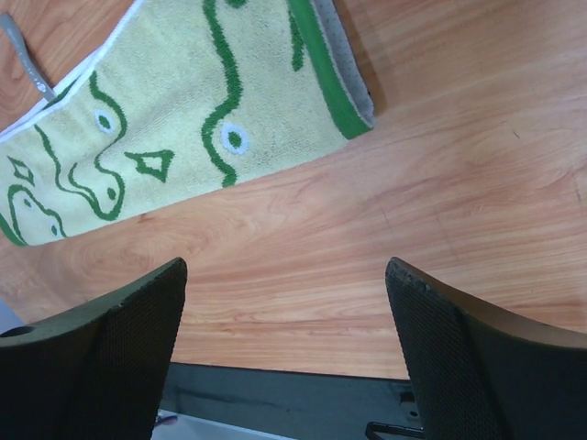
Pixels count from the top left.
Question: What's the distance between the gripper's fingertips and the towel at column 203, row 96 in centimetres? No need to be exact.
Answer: 12 cm

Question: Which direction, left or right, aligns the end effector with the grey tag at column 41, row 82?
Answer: left

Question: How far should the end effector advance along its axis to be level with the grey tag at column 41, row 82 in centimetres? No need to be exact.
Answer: 18 cm

